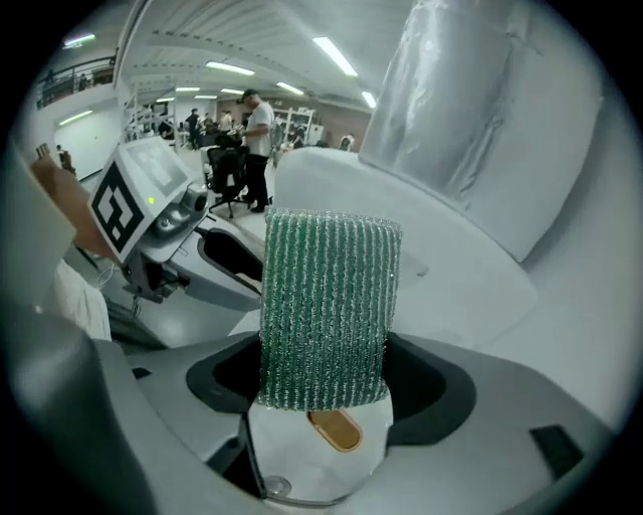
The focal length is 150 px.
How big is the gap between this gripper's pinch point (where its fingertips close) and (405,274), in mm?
170

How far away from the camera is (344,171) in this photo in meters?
0.181

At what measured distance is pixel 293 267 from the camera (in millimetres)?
78

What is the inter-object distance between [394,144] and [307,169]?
0.140 m

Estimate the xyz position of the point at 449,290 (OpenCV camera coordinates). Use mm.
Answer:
(190, 50, 187)

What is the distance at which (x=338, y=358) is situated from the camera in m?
0.075

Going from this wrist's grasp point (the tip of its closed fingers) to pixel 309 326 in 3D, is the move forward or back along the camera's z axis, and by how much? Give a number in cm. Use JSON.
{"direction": "back", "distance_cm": 3.1}

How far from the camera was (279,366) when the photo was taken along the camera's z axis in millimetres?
70

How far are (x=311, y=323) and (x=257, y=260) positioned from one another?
0.132 meters

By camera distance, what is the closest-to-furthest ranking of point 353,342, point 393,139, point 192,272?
point 353,342 < point 192,272 < point 393,139

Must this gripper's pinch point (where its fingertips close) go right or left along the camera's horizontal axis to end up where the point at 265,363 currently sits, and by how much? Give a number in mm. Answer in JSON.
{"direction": "left", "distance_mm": 24}

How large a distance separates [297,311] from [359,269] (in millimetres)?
39

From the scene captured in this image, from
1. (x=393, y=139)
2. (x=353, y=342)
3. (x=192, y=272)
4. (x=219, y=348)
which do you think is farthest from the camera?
(x=393, y=139)

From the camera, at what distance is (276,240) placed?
79 mm

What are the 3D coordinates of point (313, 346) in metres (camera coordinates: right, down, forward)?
(-0.005, 0.048, 0.074)

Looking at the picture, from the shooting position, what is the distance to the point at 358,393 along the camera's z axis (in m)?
0.070

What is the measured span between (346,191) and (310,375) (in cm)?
19.9

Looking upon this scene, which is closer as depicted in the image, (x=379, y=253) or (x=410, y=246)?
(x=379, y=253)

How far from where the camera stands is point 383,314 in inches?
3.08

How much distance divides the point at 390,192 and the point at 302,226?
0.143m

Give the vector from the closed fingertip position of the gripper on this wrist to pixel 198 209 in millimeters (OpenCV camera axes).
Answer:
(-117, -100, 16)

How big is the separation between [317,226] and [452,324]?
0.297 meters

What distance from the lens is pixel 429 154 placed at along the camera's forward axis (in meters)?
0.169

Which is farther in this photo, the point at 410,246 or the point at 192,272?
the point at 410,246

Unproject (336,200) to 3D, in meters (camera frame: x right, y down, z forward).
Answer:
(0.018, -0.079, 0.206)

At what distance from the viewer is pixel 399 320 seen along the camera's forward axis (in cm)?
26.2
